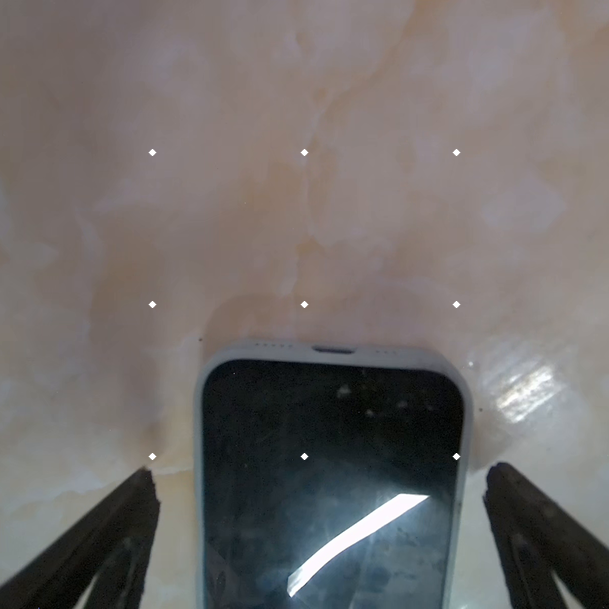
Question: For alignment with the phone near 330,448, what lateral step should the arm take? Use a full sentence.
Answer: The lateral offset of the phone near 330,448 from the gripper fingertips is 0.4 cm to the right.

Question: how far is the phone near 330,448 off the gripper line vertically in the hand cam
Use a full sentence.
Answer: On the wrist cam picture, the phone near 330,448 is away from where the fingers aim, vertically, by 0.8 cm up.

